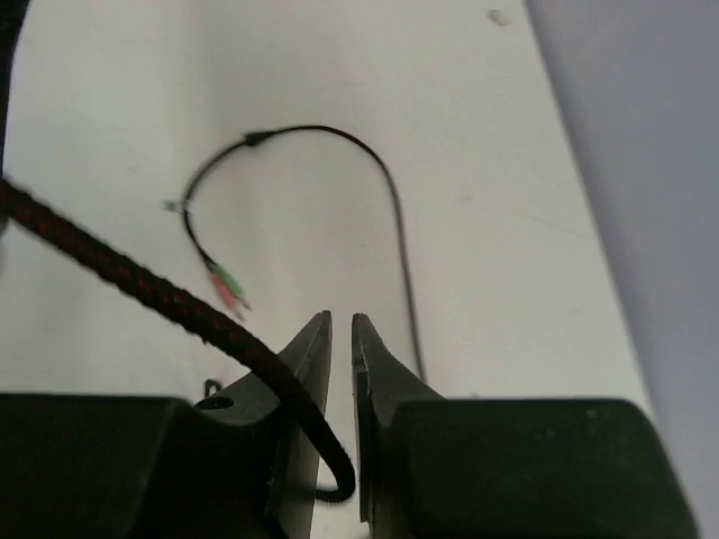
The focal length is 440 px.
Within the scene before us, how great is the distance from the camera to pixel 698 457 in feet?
1.50

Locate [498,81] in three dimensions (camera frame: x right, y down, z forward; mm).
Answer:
(167, -236, 528)

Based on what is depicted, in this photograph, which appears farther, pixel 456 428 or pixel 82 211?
pixel 82 211

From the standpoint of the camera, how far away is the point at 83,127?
1.215 ft

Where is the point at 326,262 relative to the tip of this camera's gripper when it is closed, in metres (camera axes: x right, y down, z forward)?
(-0.025, -0.030, 0.260)

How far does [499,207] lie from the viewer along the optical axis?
19.08 inches

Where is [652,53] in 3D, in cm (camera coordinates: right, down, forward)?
(30.2, -23.1, 45.0)

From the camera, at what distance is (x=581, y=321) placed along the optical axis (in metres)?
0.48

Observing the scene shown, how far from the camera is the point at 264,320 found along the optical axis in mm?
380

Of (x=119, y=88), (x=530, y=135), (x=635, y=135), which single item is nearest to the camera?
(x=119, y=88)

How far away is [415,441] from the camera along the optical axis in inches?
1.54

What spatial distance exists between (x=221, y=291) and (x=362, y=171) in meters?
0.18

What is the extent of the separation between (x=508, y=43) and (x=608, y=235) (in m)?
0.27

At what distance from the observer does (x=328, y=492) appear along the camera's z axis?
358 millimetres

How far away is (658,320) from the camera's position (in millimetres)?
479

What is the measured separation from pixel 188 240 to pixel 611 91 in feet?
1.59

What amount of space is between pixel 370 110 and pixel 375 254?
0.16 meters

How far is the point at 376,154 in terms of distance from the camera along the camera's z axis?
0.45 m

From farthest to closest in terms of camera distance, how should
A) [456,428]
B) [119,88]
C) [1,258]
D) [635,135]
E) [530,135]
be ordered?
[530,135] → [635,135] → [119,88] → [1,258] → [456,428]

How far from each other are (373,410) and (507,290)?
0.42 metres

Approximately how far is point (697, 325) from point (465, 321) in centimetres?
23.7

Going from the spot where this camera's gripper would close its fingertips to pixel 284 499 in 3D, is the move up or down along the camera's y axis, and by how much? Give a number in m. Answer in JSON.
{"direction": "down", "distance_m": 0.019}

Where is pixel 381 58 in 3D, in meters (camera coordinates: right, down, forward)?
(0.024, -0.240, 0.482)

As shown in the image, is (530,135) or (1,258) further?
(530,135)

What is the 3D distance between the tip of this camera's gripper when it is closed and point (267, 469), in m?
0.10

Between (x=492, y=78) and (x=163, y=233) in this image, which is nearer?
(x=163, y=233)

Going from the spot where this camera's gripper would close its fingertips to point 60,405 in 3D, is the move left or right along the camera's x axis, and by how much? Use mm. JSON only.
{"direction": "left", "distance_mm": 17}
